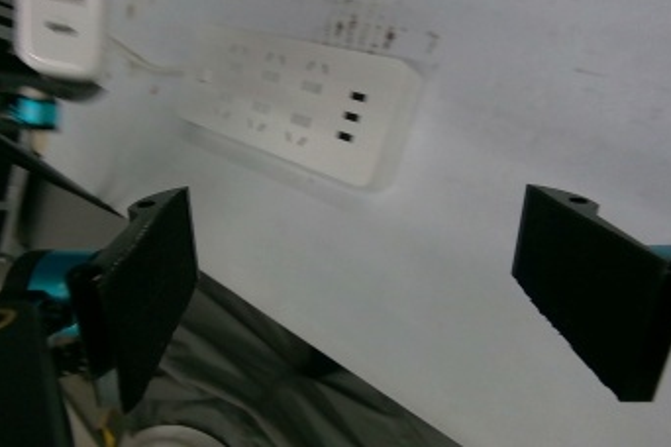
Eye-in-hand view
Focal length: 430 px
The physical width of the power strip at [312, 100] comes out to 85 millimetres.
The depth at the power strip at [312, 100] is 311 millimetres.
